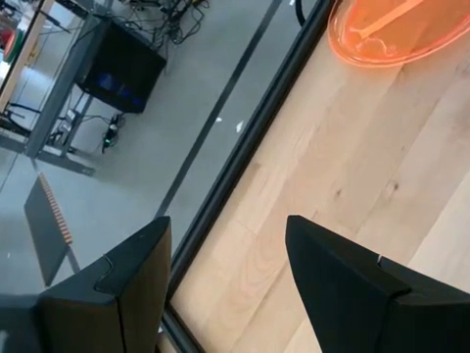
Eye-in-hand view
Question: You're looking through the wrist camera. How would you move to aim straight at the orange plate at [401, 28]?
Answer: Right: 19.9 cm, then up: 9.1 cm.

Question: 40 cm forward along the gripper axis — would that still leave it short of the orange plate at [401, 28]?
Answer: Nope.

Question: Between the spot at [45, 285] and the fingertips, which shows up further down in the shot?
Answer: The spot at [45, 285].

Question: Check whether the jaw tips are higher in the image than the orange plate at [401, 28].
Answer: Nope.

